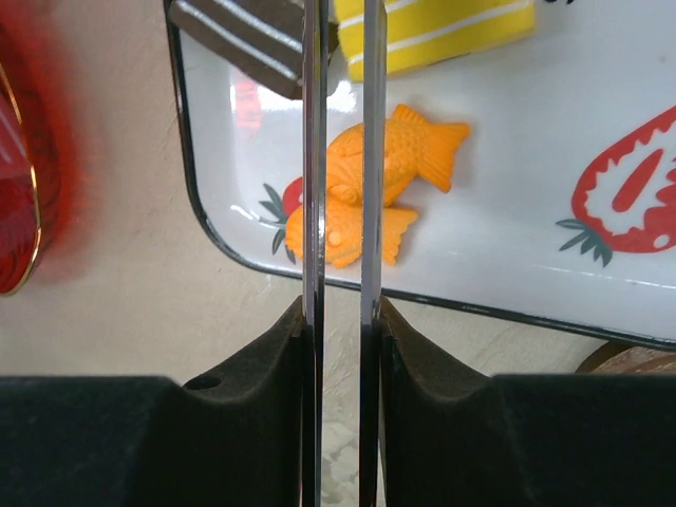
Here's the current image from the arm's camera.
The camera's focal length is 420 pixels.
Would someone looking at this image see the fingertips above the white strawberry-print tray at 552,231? No.
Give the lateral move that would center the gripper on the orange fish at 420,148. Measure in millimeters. About 32 mm right, I think.
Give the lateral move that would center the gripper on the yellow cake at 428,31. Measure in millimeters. About 29 mm right, I think.
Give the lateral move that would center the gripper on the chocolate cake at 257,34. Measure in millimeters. About 33 mm left, I think.
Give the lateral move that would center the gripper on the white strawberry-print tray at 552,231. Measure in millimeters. About 89 mm right, I think.
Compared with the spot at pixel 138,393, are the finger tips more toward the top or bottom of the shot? The finger tips are nearer the top of the shot than the spot at pixel 138,393.
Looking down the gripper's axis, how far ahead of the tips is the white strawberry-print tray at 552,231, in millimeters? 36 mm or so.
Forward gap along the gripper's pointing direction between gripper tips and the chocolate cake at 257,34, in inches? 3.4 in.
